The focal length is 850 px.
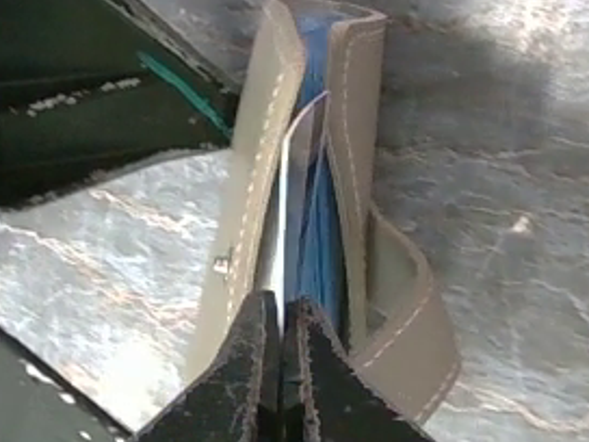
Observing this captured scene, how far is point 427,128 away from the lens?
0.687ft

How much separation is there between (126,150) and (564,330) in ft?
0.37

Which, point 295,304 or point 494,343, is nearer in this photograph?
point 295,304

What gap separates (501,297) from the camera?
206 millimetres

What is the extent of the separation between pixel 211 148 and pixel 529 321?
0.09m

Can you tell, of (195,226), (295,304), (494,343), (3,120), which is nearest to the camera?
(295,304)

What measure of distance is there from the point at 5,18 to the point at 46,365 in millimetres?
157

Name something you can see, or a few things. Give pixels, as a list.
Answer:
- card holder [356, 115]
- thin pale credit card [293, 224]

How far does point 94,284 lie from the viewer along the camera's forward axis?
0.919 ft

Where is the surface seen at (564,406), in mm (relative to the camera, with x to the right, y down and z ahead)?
(64, 44, 202)

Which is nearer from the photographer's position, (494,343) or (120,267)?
(494,343)

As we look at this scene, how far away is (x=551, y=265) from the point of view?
0.651ft

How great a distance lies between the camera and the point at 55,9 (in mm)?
180

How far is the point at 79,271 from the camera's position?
11.14 inches

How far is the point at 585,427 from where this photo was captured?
7.86 inches

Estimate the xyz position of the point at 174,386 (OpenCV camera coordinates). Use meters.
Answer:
(-0.038, 0.052, 0.268)

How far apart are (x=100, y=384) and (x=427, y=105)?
0.491ft

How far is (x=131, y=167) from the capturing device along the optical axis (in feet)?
0.69
